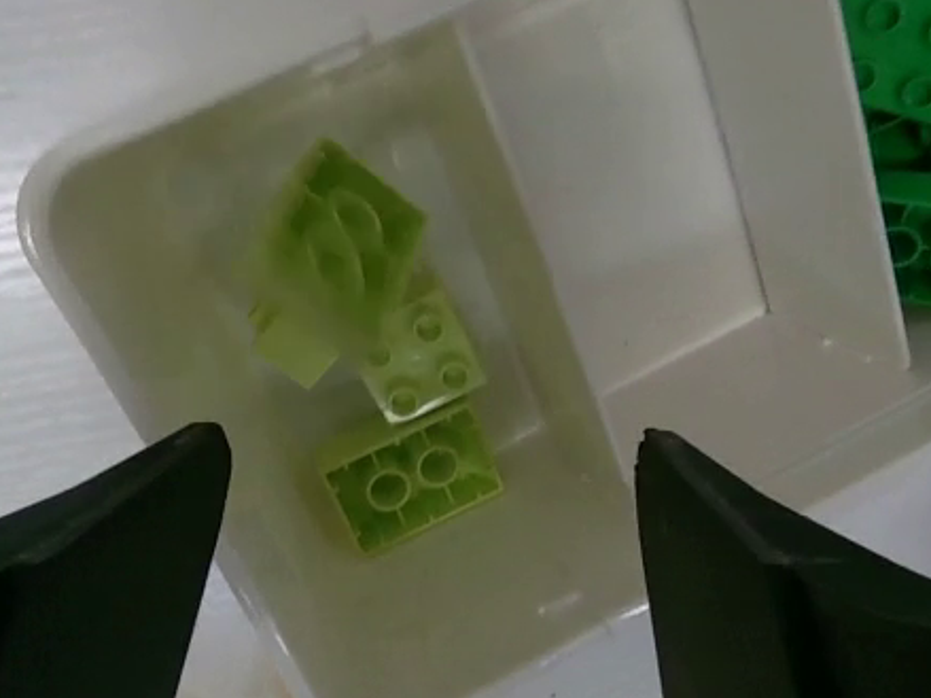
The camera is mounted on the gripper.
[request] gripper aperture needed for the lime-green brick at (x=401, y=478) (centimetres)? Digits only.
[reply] 4.7
